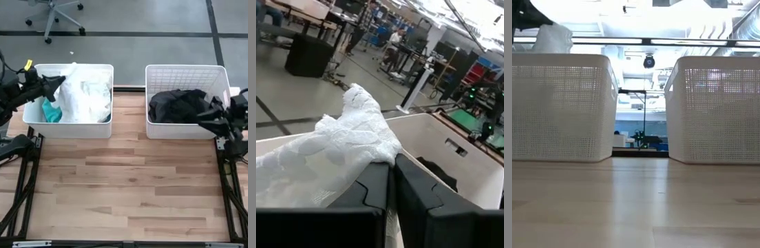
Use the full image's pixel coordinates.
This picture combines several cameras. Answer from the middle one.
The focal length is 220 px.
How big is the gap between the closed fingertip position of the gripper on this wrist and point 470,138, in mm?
1805

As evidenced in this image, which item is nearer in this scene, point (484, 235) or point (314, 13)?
point (484, 235)

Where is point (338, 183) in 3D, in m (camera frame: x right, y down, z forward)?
(-0.020, 0.028, 0.104)

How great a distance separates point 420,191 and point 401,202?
0.062 ft

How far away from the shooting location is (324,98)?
3316mm

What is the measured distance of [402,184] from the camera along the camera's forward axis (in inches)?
3.17

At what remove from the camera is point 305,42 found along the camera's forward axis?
3280 mm

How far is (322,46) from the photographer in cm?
351.4

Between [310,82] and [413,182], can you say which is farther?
[310,82]

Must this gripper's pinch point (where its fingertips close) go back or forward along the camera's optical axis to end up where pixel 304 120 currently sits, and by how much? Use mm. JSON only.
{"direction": "forward", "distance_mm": 2437}

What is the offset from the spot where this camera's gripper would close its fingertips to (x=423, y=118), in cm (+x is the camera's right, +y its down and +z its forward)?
(14.4, -4.0, 68.0)

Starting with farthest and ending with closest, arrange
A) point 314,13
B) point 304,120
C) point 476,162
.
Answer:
point 314,13, point 304,120, point 476,162

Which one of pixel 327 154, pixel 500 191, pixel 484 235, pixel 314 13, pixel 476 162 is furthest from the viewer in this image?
pixel 314 13

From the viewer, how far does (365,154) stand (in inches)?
4.00

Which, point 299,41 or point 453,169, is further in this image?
point 299,41

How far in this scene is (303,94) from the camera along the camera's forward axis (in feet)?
10.161

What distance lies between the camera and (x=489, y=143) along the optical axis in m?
1.841

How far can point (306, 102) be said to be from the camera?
290.7 centimetres

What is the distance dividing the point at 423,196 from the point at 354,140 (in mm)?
53

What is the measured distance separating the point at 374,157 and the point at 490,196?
554 mm

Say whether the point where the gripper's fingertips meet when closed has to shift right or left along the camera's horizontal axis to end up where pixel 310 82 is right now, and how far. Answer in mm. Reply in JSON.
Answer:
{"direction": "left", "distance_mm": 1129}

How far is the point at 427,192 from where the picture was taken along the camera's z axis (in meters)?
0.067

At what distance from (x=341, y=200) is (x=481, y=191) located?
70.7 cm

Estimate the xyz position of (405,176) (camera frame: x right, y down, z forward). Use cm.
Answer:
(0.9, 1.9, 7.9)

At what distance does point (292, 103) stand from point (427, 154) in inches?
91.54

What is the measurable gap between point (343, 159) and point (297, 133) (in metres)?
2.322

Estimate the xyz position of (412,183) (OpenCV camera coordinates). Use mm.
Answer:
(11, 20, 74)
